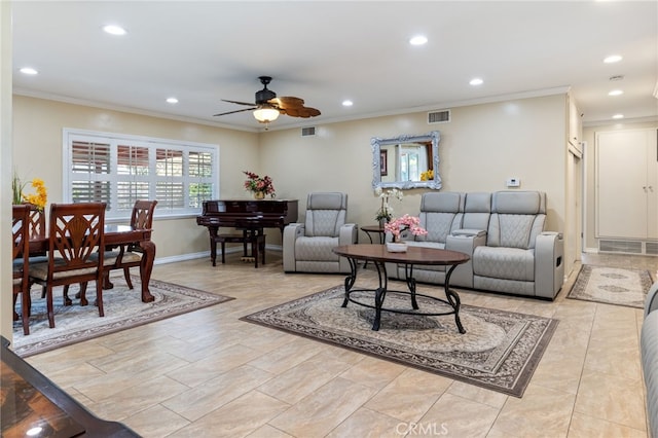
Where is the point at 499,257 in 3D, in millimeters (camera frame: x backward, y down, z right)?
(-4305, 420, 1855)

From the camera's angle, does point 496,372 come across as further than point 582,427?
Yes

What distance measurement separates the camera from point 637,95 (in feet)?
17.1

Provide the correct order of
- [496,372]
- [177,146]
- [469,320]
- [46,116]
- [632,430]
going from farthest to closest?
[177,146] → [46,116] → [469,320] → [496,372] → [632,430]

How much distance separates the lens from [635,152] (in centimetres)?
678

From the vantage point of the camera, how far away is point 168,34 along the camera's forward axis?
10.5 feet

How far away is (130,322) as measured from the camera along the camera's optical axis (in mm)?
3424

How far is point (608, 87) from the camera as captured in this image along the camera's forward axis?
4832 millimetres

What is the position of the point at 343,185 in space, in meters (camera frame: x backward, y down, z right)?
(-6.75, -0.57, 0.26)

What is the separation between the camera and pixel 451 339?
300 centimetres

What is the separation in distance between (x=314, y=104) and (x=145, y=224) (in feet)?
9.37

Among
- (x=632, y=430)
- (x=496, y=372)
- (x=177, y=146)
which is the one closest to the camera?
(x=632, y=430)

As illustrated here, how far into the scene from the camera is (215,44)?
345cm

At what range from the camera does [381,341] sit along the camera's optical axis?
9.76 ft

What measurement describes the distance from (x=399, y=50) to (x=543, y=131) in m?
2.48

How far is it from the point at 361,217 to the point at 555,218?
9.23 feet

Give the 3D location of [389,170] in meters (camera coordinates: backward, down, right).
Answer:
(-6.20, -0.77, 0.94)

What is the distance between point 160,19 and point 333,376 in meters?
2.81

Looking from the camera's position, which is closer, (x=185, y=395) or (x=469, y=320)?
(x=185, y=395)

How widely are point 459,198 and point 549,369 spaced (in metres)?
3.12

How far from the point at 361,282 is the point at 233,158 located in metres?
3.82

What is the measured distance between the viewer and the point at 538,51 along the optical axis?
11.8 feet

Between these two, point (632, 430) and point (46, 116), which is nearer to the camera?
point (632, 430)
